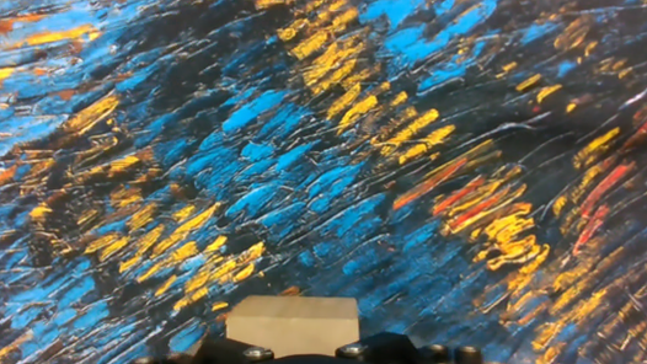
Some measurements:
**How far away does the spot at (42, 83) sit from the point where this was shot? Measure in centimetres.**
Approximately 30.6 cm.

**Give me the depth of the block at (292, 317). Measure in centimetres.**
The block at (292, 317) sits about 24.3 cm away.

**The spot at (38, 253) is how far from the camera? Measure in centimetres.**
Estimated at 30.2 cm.

